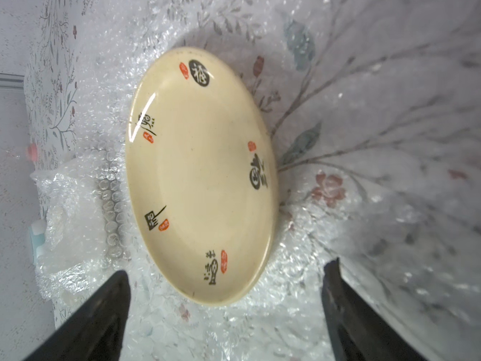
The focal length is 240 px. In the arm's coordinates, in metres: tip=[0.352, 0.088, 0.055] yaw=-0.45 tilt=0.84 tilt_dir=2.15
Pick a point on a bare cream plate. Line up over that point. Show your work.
Bare cream plate: pixel (201, 178)
Going straight down, the gripper lands at: (286, 249)
Offset right in the picture: about -0.068 m
Offset up in the picture: about 0.027 m
Picture right, in the arm's axes = (cos(yaw), sin(yaw)) = (cos(-0.45), sin(-0.45)) = (0.900, -0.435)
Picture up, in the arm's axes = (-sin(yaw), cos(yaw)) = (0.435, 0.900)
Move = offset right * picture right + offset up * picture up = -0.068 * (0.900, -0.435) + 0.027 * (0.435, 0.900) = (-0.049, 0.054) m
New position = tip + move = (0.352, 0.088) + (-0.049, 0.054) = (0.303, 0.142) m
Length of the move = sqrt((-0.049)^2 + 0.054^2) = 0.073 m
Lined up before moving (within 0.02 m)? 0.073 >= 0.02, so no
